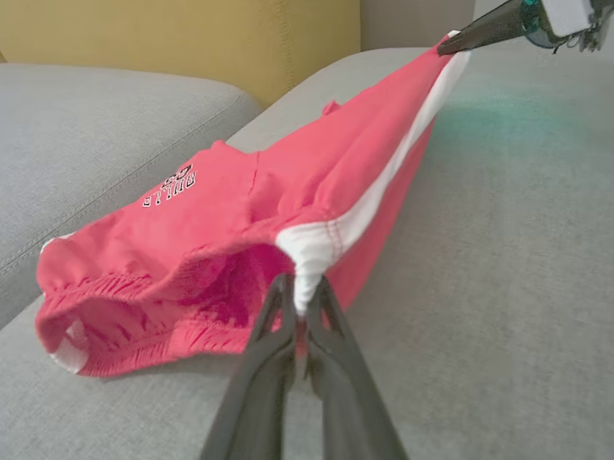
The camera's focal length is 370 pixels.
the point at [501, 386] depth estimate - 16.5 centimetres.
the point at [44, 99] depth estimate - 63.3 centimetres.
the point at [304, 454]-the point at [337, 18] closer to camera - The point at [304, 454].
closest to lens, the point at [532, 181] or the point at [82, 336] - The point at [82, 336].
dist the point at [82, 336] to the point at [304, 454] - 13.2 centimetres.
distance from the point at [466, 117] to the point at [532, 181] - 10.9 centimetres.
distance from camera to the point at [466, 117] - 35.5 centimetres.
